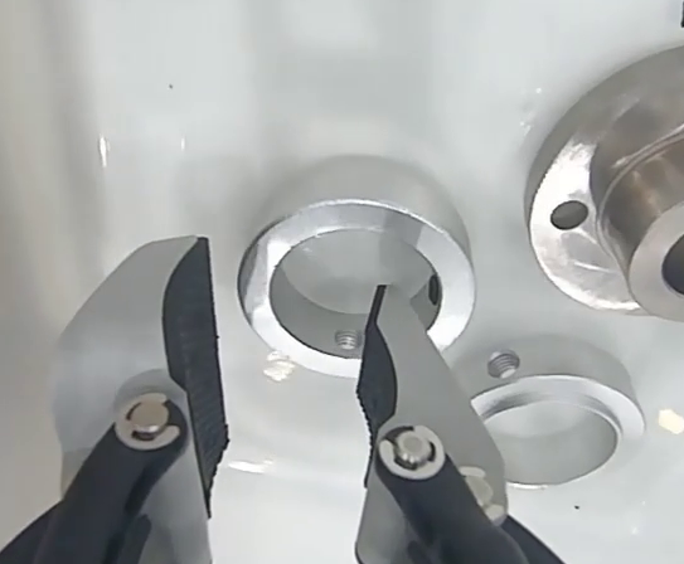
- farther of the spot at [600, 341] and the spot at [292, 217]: The spot at [600, 341].
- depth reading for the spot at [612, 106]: 11.2 cm.
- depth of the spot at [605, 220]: 11.4 cm.
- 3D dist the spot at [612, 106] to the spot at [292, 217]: 6.1 cm.
